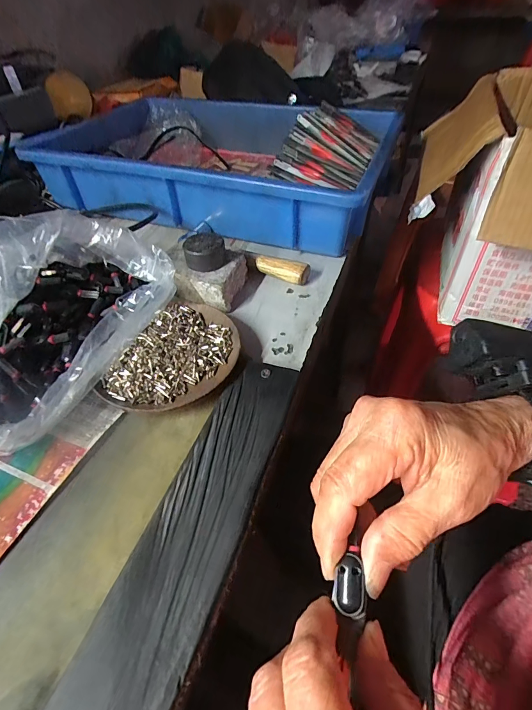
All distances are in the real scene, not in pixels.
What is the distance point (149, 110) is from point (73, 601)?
68.6 cm

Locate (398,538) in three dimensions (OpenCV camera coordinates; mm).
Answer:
(57, 80, 159)

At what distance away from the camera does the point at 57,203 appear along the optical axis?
0.492 meters

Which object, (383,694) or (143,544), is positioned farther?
(143,544)

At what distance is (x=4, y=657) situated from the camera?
0.562ft

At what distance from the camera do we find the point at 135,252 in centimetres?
33.1

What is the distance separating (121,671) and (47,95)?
747 mm

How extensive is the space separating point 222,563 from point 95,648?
6.4cm

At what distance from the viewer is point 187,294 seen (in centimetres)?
35.1

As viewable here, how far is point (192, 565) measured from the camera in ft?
0.618

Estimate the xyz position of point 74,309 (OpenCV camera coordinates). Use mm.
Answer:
(-163, -39, 310)

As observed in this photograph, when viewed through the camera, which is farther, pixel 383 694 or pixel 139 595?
pixel 139 595

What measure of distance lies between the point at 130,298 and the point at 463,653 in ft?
1.134

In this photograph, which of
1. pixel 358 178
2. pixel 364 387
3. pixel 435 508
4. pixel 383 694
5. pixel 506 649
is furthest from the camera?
pixel 364 387

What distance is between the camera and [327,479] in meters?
0.164

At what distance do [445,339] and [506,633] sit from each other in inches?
17.28

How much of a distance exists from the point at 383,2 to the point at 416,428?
5.601ft

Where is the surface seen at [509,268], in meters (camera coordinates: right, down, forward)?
(0.288, -0.102, 0.431)

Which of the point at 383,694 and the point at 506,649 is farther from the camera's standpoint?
the point at 506,649

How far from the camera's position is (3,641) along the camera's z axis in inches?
6.91

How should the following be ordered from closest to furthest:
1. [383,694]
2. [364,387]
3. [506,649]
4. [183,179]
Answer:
[383,694] < [506,649] < [183,179] < [364,387]

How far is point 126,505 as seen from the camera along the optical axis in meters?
0.220

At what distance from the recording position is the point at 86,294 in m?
0.322
